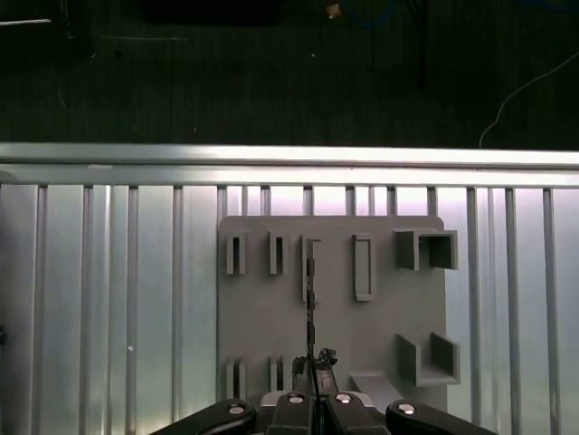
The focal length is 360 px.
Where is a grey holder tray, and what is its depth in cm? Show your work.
Location: (378, 280)
Opposite edges: (218, 314), (444, 314)
Apparent size = 444 - 218 = 226 px
Real size ≈ 20.7 cm
Depth = focal length * real size / apparent size = 360 * 20.7 / 226 = 33.0 cm
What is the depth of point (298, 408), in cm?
10.3
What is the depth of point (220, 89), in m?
1.15
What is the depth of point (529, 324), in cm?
34.3
